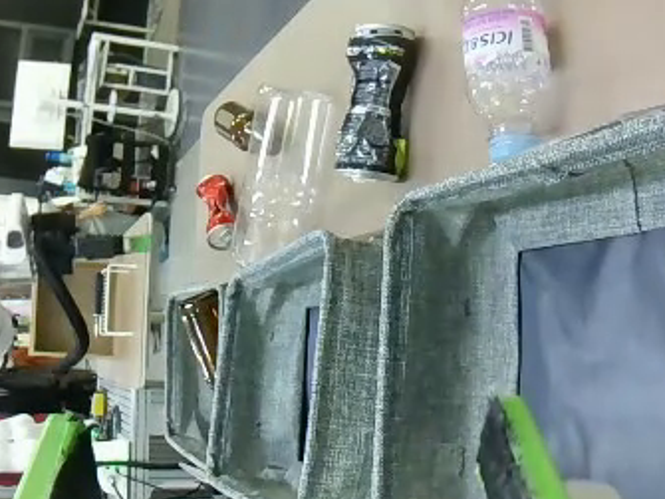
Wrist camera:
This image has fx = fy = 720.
which is nearer, the spot at (562,164) or the spot at (544,496)
The spot at (544,496).
How far is the spot at (290,458) from where the picture was taken? Round it. Write numbers in words.
Seventy-three centimetres.
Range to the spot at (556,277)? Round it. Write numbers in words.
Forty-two centimetres.
Distance from camera to the spot at (177,406) minus distance to the spot at (664,271): what is it? Round it. Write numbers in words.
Sixty-nine centimetres.
